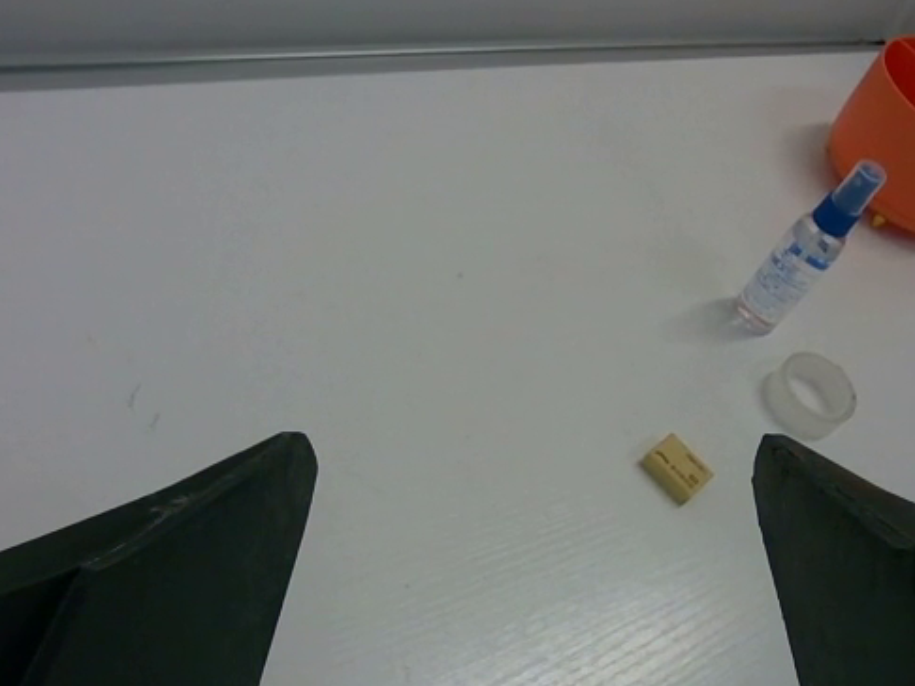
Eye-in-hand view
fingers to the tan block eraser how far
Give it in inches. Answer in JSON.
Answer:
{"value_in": 9.6}
